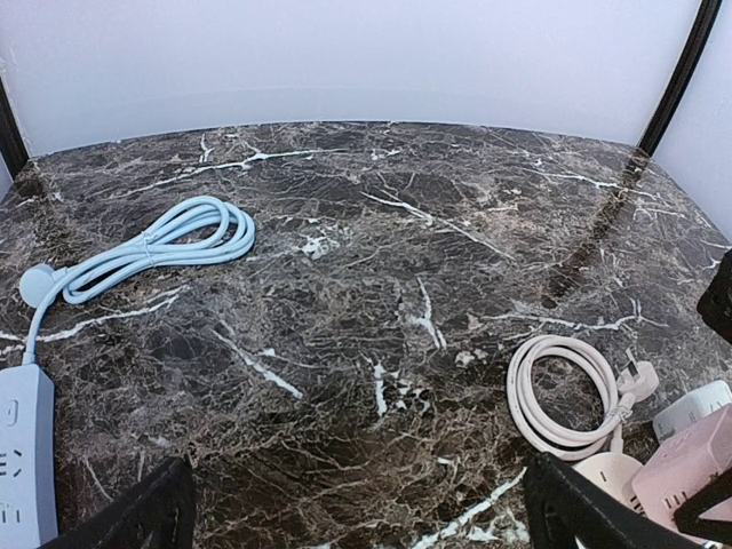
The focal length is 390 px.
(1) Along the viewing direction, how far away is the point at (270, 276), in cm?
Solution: 31.9 centimeters
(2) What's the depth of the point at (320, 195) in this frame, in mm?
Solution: 398 millimeters
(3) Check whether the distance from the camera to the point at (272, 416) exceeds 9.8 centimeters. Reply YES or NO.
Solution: YES
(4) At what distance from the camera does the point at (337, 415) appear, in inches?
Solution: 9.7 inches
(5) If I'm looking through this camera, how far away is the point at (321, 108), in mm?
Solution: 522 millimeters
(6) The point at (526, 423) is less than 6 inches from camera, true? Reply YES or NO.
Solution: NO
